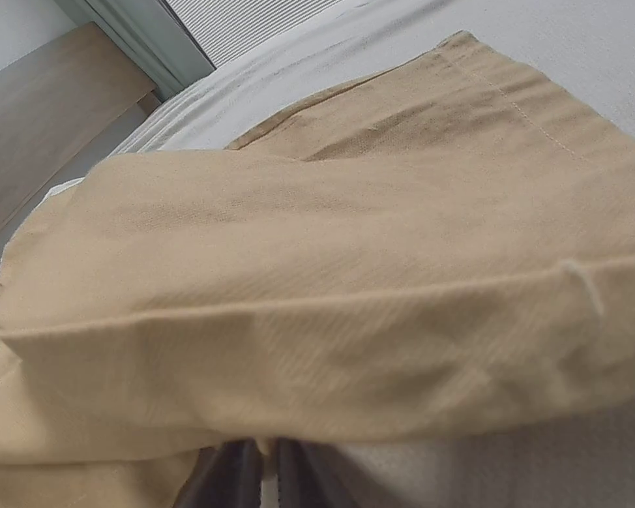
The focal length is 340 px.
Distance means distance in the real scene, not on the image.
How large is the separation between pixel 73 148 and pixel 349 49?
3.331ft

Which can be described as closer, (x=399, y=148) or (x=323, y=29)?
(x=399, y=148)

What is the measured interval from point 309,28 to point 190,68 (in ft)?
2.415

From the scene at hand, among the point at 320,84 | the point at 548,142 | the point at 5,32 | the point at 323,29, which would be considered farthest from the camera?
the point at 5,32

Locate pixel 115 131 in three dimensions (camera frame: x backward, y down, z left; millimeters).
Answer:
(-1098, -472, 759)

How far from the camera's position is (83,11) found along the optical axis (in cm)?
93.1

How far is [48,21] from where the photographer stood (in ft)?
2.895

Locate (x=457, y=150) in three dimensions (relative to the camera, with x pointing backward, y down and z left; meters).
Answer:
(-0.119, -0.037, -0.052)

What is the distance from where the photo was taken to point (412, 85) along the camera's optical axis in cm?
18.5

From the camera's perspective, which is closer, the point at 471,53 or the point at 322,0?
the point at 471,53

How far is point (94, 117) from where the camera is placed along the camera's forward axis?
38.11 inches

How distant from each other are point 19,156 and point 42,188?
0.404ft

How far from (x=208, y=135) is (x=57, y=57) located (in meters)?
1.066

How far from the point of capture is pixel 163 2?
1.005 meters

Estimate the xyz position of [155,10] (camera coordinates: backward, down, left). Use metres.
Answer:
(-0.949, -0.875, 0.549)

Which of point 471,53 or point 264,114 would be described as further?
point 264,114

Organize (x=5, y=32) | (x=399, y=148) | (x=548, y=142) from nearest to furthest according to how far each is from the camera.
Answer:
1. (x=548, y=142)
2. (x=399, y=148)
3. (x=5, y=32)

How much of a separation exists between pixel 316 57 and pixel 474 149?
1.018 ft

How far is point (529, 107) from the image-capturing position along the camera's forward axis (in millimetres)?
114

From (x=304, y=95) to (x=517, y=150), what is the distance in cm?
21.8

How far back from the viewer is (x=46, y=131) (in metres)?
0.820

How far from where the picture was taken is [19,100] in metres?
0.748

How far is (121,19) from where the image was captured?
3.130 ft
